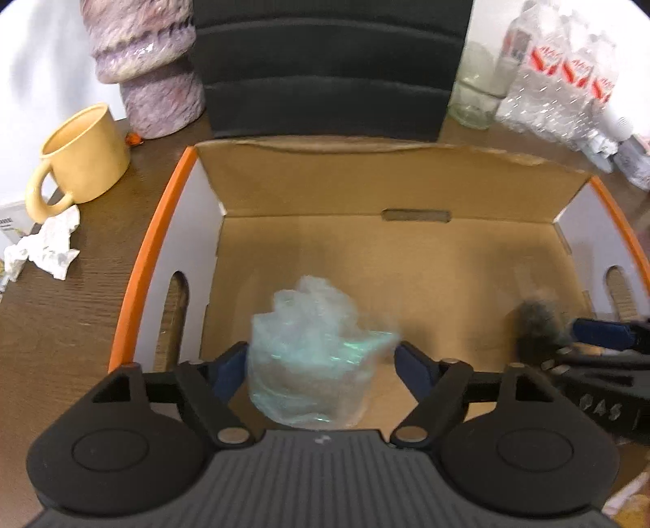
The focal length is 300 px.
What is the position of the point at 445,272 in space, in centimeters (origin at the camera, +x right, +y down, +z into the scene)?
(8.7, 0.0, 20.5)

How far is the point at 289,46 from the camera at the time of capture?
219mm

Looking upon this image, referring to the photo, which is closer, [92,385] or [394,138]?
[92,385]

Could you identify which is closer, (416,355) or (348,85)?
(416,355)

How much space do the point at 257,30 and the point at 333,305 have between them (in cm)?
24.9

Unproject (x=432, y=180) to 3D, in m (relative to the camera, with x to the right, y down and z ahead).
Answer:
(0.078, -0.066, 0.201)

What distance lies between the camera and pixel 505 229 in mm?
229

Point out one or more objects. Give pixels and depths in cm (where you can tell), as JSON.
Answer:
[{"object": "purple vase", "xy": [151, 68], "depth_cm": 21.8}, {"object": "crumpled white tissue", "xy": [49, 243]}, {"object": "crumpled clear plastic wrapper", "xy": [312, 349]}, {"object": "yellow mug", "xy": [76, 159], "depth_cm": 20.6}, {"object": "open cardboard box", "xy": [405, 178], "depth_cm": 20.0}]

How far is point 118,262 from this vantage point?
20.9cm

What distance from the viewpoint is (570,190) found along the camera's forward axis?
0.196 meters

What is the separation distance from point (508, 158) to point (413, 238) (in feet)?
0.316

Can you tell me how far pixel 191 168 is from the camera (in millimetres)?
167

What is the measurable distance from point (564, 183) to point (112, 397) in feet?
1.044

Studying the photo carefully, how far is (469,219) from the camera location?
232mm

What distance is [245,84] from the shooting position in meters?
0.248

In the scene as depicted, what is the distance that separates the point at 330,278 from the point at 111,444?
0.166 m

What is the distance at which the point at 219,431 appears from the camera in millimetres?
61

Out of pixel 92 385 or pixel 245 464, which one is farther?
pixel 92 385
